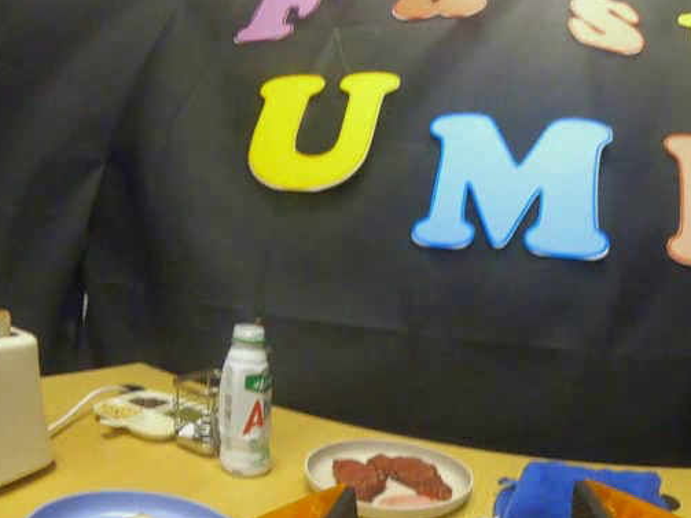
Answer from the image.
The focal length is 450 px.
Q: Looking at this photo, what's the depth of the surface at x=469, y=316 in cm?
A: roughly 73.5 cm
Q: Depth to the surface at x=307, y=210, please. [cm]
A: roughly 89.0 cm
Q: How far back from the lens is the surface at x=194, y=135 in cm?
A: roughly 103.0 cm
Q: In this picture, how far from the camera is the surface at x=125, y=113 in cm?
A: roughly 112.2 cm
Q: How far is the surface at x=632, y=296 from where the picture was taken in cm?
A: roughly 63.3 cm
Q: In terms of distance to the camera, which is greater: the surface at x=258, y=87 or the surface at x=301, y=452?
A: the surface at x=258, y=87
